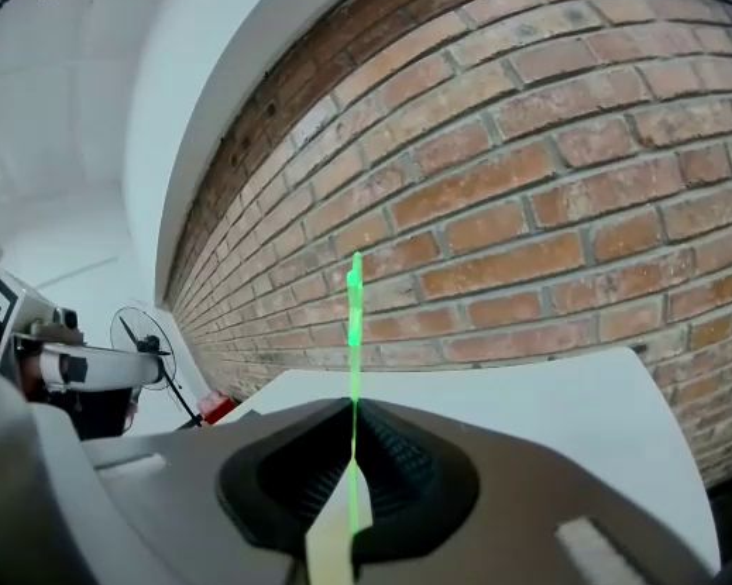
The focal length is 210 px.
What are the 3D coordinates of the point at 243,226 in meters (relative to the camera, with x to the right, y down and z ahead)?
(-0.344, -0.189, 0.535)

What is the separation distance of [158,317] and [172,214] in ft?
6.45

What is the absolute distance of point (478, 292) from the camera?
28.9cm

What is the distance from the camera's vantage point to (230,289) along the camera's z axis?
0.71m

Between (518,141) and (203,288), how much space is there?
1198 millimetres

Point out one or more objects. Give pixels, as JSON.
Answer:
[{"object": "thin green star stick", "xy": [357, 308]}]

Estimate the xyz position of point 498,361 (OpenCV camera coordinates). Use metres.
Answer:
(0.213, 0.109, 0.303)

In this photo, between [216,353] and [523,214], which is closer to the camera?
[523,214]

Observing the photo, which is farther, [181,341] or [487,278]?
[181,341]

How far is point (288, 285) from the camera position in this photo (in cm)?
50.7

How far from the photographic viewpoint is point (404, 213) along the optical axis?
308 mm

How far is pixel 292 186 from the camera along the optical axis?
0.40m

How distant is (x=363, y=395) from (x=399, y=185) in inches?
14.93

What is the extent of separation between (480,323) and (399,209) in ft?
0.69

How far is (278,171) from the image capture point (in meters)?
0.41

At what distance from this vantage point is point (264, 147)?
403 mm

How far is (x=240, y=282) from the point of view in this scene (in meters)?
0.64

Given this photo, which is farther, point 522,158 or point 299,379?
point 299,379
